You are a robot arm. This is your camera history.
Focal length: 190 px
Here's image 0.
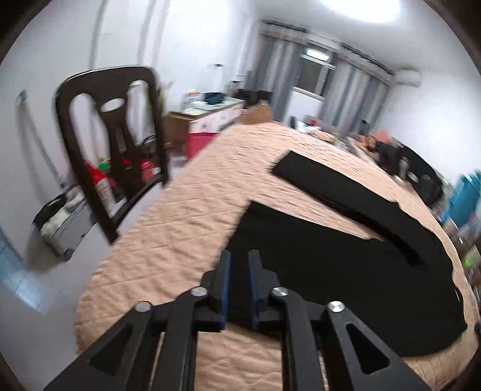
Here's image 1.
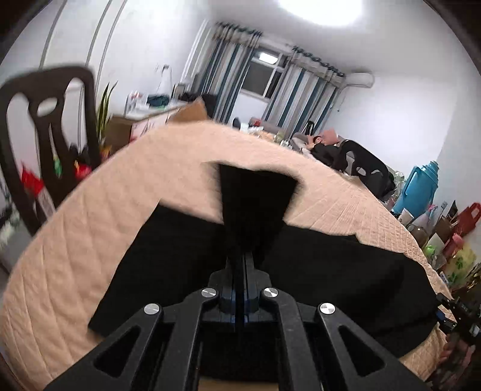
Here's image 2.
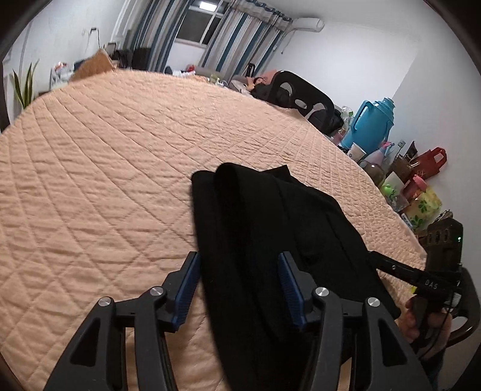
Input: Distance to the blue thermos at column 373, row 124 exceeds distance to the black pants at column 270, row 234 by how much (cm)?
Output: 43.2
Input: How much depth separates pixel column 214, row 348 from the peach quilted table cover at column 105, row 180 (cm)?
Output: 4.5
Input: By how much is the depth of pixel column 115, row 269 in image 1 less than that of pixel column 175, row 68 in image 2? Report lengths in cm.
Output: 277.7
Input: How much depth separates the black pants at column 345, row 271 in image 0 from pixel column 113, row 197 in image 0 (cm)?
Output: 77.2
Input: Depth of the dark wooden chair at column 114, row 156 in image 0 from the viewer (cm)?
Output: 41.8
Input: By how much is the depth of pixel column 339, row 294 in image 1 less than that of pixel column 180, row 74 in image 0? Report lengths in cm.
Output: 130.1
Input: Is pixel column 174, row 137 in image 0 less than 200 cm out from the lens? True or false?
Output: true
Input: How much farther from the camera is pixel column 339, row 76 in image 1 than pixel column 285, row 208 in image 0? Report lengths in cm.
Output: 278.4
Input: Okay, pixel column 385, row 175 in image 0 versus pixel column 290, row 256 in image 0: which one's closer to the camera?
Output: pixel column 290, row 256 in image 0
